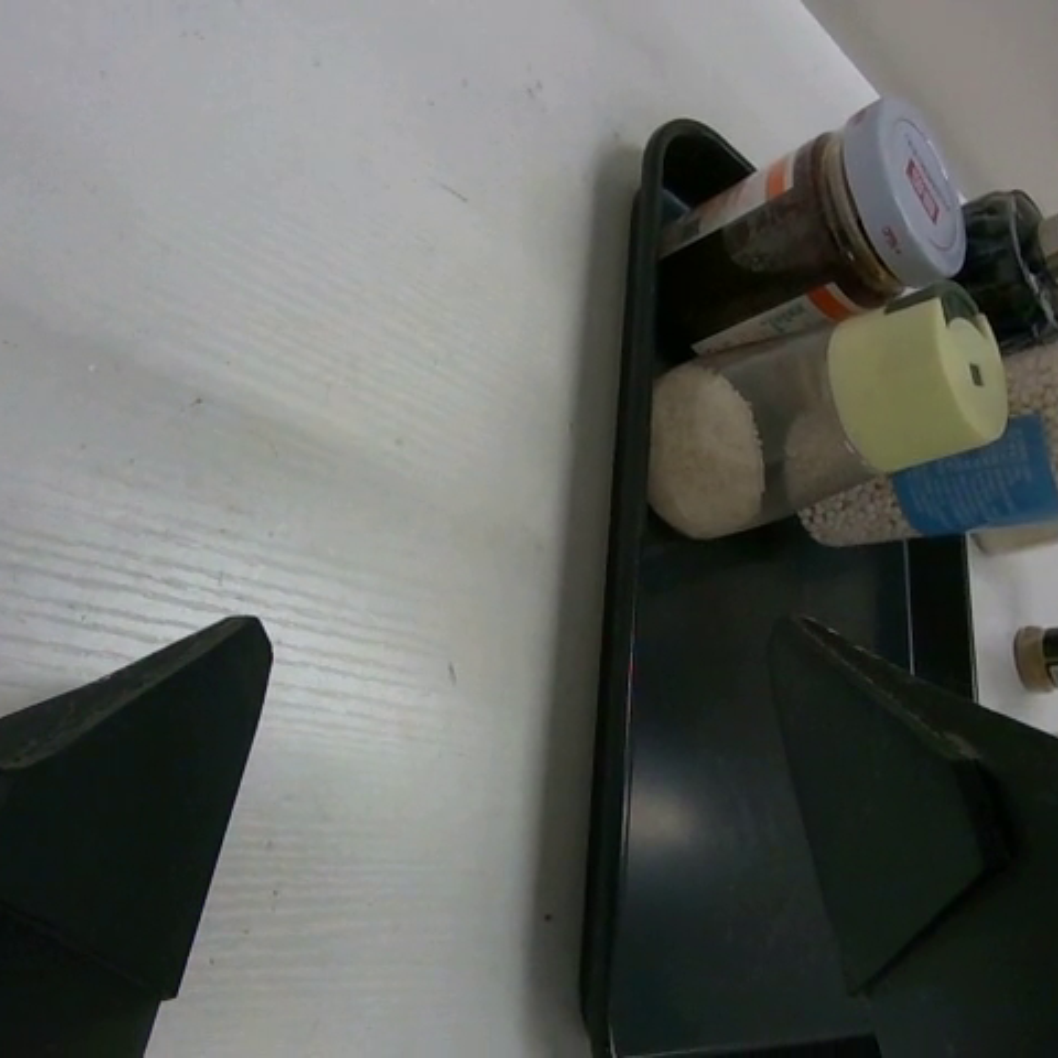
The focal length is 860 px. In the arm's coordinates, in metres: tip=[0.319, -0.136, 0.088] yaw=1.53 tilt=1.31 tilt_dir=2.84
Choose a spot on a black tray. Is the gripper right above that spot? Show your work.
Black tray: pixel (706, 935)
Going straight down, the gripper lands at: (300, 687)
Offset right in the picture ~ 0.150 m
Offset up in the picture ~ -0.065 m
Picture right, in the arm's axes = (cos(yaw), sin(yaw)) = (cos(1.53), sin(1.53)) = (0.041, 0.999)
Picture up, in the arm's axes = (-sin(yaw), cos(yaw)) = (-0.999, 0.041)
Move = offset right * picture right + offset up * picture up = 0.150 * (0.041, 0.999) + (-0.065) * (-0.999, 0.041) = (0.071, 0.147) m
Target = tip + move = (0.319, -0.136) + (0.071, 0.147) = (0.390, 0.011) m
Length of the move = sqrt(0.071**2 + 0.147**2) = 0.163 m
Lined up (within 0.02 m)? 0.163 >= 0.02, so no
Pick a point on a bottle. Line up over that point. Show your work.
Bottle: pixel (1026, 254)
Going straight down, the gripper lands at: (300, 687)
Offset right in the picture ~ 0.195 m
Offset up in the picture ~ 0.155 m
Picture right, in the arm's axes = (cos(yaw), sin(yaw)) = (cos(1.53), sin(1.53)) = (0.041, 0.999)
Picture up, in the arm's axes = (-sin(yaw), cos(yaw)) = (-0.999, 0.041)
Move = offset right * picture right + offset up * picture up = 0.195 * (0.041, 0.999) + 0.155 * (-0.999, 0.041) = (-0.147, 0.201) m
Target = tip + move = (0.319, -0.136) + (-0.147, 0.201) = (0.172, 0.065) m
Length of the move = sqrt((-0.147)**2 + 0.201**2) = 0.249 m
Lined up before moving (within 0.02 m)? 0.249 >= 0.02, so no
